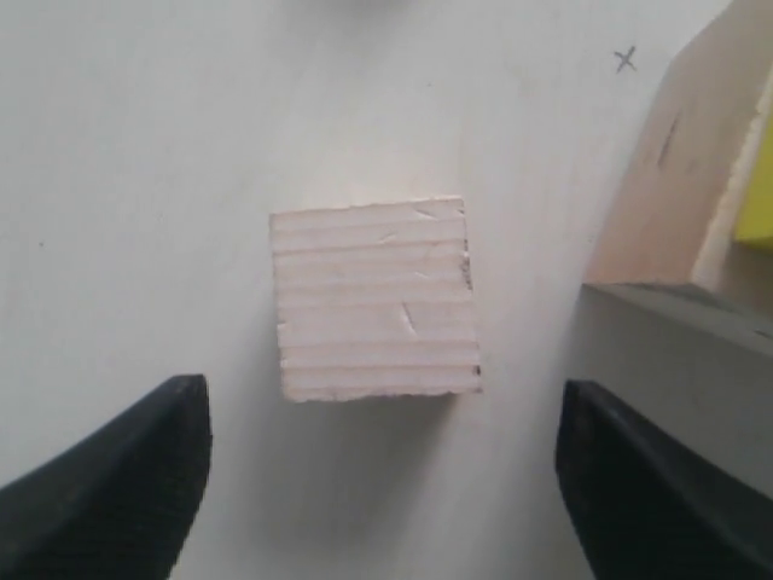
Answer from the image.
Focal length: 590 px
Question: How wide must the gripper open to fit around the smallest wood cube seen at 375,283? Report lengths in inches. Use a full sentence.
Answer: Measured across, the smallest wood cube seen at 375,283 comes to 1.9 in.

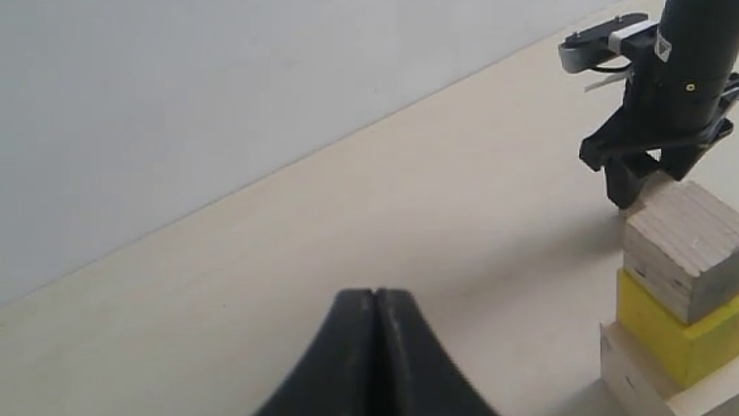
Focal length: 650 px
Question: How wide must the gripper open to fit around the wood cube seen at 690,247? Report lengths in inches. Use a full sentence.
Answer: Measured across, the wood cube seen at 690,247 comes to 2.7 in.

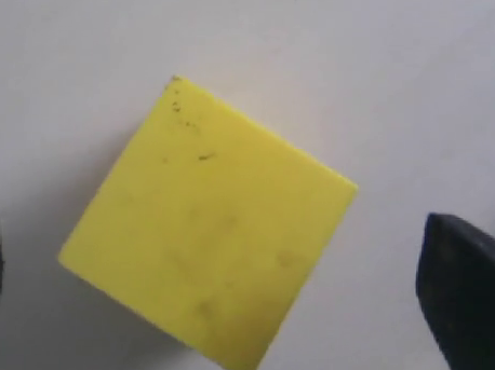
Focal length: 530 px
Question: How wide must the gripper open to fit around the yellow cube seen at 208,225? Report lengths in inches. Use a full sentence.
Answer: Measured across, the yellow cube seen at 208,225 comes to 2.3 in.

